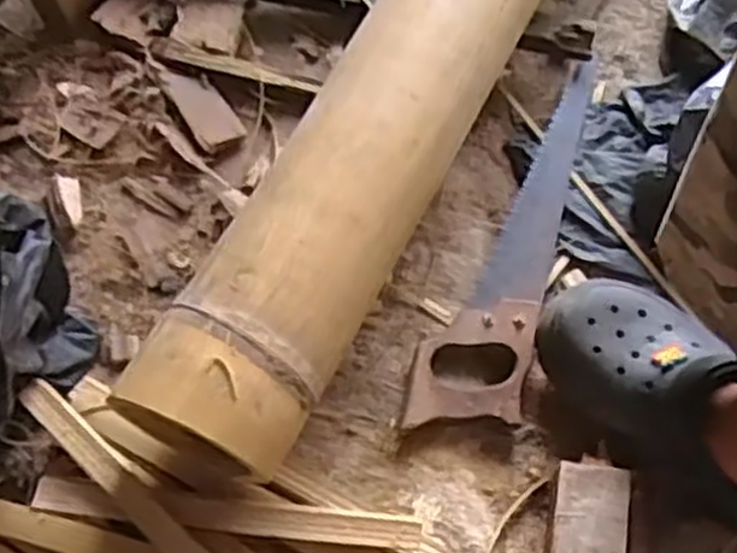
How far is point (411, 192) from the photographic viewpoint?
67.5cm

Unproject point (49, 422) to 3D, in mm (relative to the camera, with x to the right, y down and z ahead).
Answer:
(-224, 107, 694)

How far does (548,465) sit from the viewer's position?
71.9cm

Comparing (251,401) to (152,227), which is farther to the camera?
(152,227)

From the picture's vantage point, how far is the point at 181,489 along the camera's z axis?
0.68 meters

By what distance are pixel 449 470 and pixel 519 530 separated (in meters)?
0.07

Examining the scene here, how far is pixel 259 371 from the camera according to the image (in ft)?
1.96

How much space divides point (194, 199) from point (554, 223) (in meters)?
0.32

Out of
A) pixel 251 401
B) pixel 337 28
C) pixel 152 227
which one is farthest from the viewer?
pixel 337 28

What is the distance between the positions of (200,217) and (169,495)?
0.807 feet

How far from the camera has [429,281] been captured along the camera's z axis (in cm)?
77.4

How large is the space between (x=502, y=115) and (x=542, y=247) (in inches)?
5.54

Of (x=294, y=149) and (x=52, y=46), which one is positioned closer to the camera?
(x=294, y=149)

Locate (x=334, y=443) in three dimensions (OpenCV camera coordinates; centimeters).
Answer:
(-2.4, 13.1, 70.9)

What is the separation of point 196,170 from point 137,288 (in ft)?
0.39

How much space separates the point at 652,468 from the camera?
2.299 ft

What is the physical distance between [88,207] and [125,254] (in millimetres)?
55

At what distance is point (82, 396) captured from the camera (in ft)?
2.39

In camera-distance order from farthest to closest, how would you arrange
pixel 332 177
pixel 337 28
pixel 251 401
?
pixel 337 28 → pixel 332 177 → pixel 251 401

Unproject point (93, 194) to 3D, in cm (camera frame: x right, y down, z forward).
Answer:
(-22.7, -6.7, 82.6)

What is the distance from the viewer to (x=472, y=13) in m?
0.73

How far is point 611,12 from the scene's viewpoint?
92.7 cm

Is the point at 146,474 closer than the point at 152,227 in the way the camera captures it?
Yes
